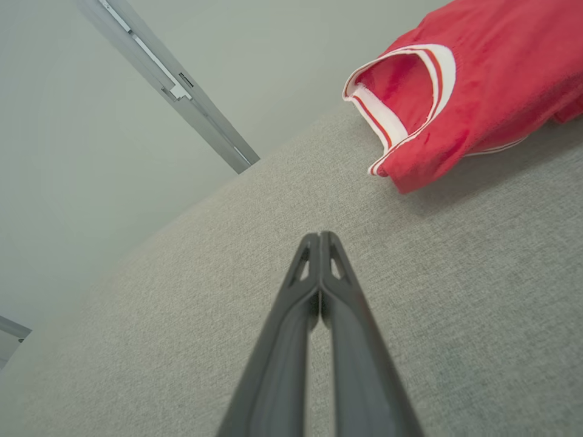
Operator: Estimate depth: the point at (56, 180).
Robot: The camera is 753 mm from the point at (56, 180).
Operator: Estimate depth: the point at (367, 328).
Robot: The camera is 65 mm from the point at (367, 328).
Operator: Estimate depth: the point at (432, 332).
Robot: The camera is 148 mm from the point at (432, 332).
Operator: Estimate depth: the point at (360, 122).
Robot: The camera is 324 mm from the point at (360, 122).
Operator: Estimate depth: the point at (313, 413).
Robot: The camera is 159 mm from the point at (313, 413).
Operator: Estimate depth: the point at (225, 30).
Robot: The camera is 604 mm from the point at (225, 30).
